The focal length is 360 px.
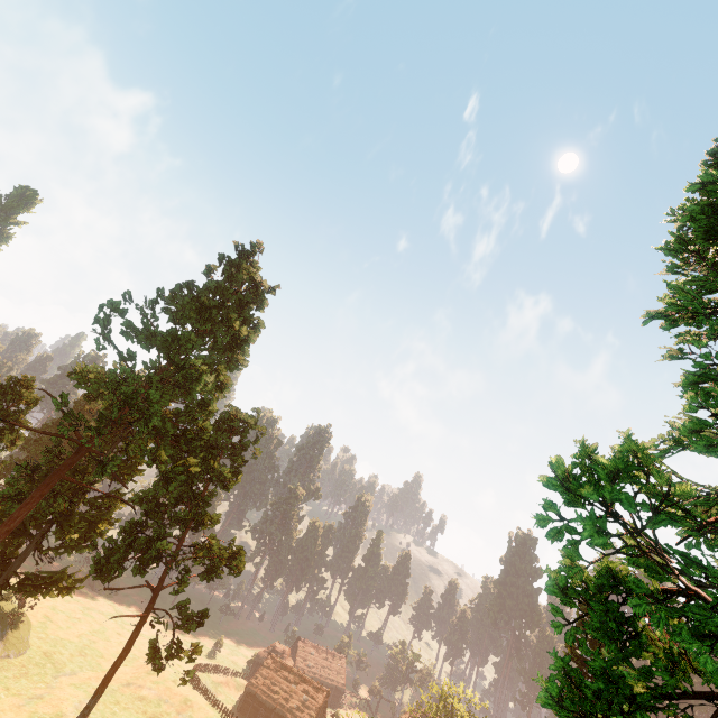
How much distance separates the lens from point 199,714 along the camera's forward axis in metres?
47.2

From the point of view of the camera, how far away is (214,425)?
33.7m

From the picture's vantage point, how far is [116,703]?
43.6m

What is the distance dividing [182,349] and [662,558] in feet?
95.0

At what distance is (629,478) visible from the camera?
272 centimetres

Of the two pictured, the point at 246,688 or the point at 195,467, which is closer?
the point at 195,467

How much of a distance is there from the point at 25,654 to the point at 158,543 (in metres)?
42.1

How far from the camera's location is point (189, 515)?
27516mm

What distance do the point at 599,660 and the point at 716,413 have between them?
369 cm

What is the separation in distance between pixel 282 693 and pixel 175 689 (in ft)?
60.5

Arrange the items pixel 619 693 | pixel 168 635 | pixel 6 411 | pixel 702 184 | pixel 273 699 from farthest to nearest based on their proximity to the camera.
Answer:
pixel 168 635 → pixel 273 699 → pixel 6 411 → pixel 702 184 → pixel 619 693

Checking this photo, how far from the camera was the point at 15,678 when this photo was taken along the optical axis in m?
40.5

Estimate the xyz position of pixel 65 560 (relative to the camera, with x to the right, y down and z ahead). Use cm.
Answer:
(-6451, 4428, 7894)

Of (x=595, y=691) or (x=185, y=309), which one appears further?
(x=185, y=309)

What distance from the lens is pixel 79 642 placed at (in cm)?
5309

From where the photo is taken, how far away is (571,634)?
3.98 metres

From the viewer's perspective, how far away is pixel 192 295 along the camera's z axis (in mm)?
30500

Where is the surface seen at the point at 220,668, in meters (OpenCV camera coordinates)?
(-26.07, 58.17, 67.56)

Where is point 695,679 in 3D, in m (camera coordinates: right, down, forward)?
(74.70, 71.21, 79.81)

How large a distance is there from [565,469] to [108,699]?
6578 cm

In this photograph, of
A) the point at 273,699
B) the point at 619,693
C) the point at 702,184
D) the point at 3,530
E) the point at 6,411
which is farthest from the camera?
the point at 273,699

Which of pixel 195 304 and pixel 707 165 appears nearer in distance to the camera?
pixel 707 165

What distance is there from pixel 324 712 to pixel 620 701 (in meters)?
82.2
